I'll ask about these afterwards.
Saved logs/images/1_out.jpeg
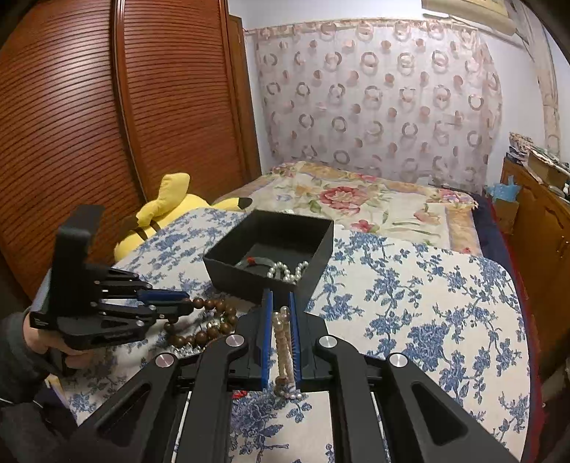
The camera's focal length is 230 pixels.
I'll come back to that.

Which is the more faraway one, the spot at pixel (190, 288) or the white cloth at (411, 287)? the spot at pixel (190, 288)
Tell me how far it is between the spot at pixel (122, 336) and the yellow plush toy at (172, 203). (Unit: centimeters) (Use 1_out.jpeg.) ~64.2 centimeters
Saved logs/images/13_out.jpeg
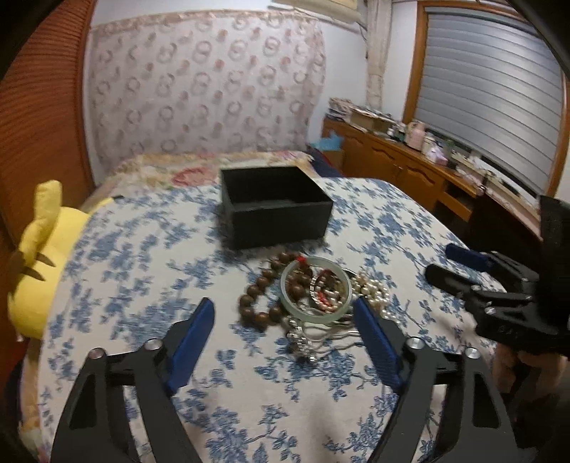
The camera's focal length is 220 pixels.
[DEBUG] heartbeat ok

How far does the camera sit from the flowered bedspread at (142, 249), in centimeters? ~24.0 centimeters
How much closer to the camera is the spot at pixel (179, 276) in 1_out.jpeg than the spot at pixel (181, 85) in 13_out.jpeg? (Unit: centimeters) 108.6 centimeters
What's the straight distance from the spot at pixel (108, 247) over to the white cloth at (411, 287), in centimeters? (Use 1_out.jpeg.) ~103.2 centimeters
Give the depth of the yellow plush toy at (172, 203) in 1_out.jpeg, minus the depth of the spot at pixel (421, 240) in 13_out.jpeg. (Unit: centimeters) 36.7 centimeters
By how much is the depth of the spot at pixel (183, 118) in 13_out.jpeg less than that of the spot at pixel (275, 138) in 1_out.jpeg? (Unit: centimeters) 64.3 centimeters
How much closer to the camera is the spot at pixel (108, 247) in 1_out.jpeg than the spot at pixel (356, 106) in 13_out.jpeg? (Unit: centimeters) 92.0 centimeters
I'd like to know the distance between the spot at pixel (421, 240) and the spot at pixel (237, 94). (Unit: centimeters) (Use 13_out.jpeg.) ~202.7 centimeters
